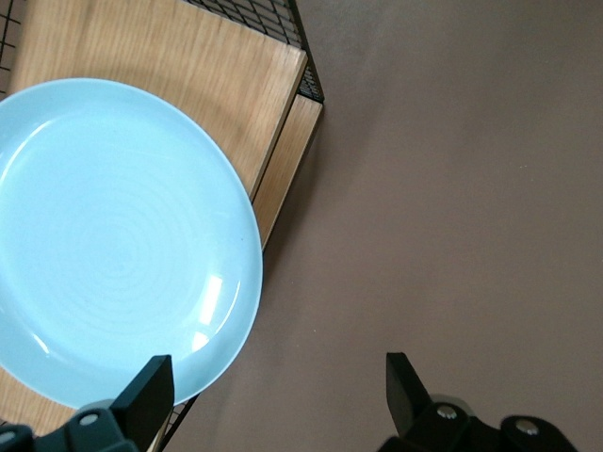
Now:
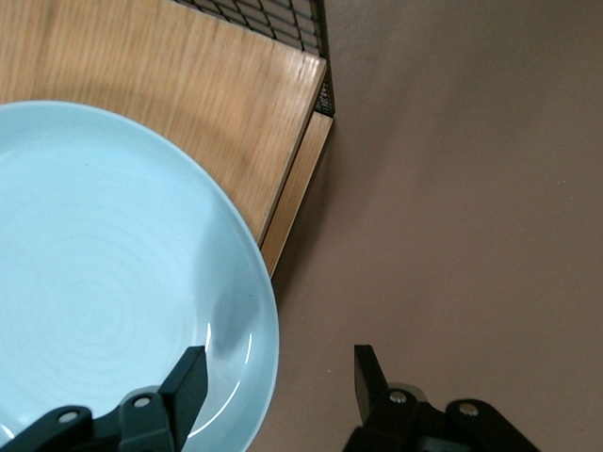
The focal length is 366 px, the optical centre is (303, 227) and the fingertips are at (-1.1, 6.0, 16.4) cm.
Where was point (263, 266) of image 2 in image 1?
[253, 216]
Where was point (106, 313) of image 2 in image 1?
[126, 253]
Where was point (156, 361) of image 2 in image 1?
[166, 290]
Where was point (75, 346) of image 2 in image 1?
[100, 280]
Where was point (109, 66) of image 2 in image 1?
[134, 52]
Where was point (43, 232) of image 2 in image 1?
[77, 185]
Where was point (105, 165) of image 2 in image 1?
[128, 131]
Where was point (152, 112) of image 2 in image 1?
[167, 90]
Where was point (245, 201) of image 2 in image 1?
[240, 162]
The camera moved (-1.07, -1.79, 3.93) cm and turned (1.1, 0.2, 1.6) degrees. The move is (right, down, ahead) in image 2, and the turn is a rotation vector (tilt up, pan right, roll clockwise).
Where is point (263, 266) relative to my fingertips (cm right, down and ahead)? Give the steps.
In image 1: (253, 216)
Lens distortion: small
Corrected for the turn = (253, 216) rotated by (-1.1, -0.2, -1.6) degrees = (252, 224)
Parallax in y = 224 - 266 = -42 px
Pixels from centre = 224 - 227 = -3 px
Depth = (focal length · move down - pixels from centre · move ahead) / parallax = (366 · (-1.79) - (-3) · 3.93) / (-42) = (-655.14 - (-11.79)) / (-42) = -643.35 / (-42) = 15.3 cm
Right of the camera = (x - centre x) · depth / focal length = (263 - 303) · 15.3 / 366 = -1.7 cm
Down from the camera = (y - centre y) · depth / focal length = (266 - 227) · 15.3 / 366 = 1.6 cm
Offset = (right, down, depth) - fingertips = (-1.7, 1.6, 15.3) - (-1.1, 6.0, 16.4) = (-0.6, -4.4, -1.1) cm
Is that point where the fingertips would close? no
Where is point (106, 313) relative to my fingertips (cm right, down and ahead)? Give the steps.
In image 1: (126, 253)
Lens distortion: small
Corrected for the turn = (126, 253) rotated by (-1.1, -0.2, -1.6) degrees = (125, 265)
Parallax in y = 265 - 313 = -48 px
Pixels from centre = 265 - 227 = 38 px
Depth = (focal length · move down - pixels from centre · move ahead) / parallax = (366 · (-1.79) - 38 · 3.93) / (-48) = (-655.14 - 149.34) / (-48) = -804.48 / (-48) = 16.8 cm
Right of the camera = (x - centre x) · depth / focal length = (106 - 303) · 16.8 / 366 = -9.0 cm
Down from the camera = (y - centre y) · depth / focal length = (313 - 227) · 16.8 / 366 = 3.9 cm
Offset = (right, down, depth) - fingertips = (-9.0, 3.9, 16.8) - (-1.1, 6.0, 16.4) = (-7.9, -2.1, 0.4) cm
Is that point where the fingertips would close? no
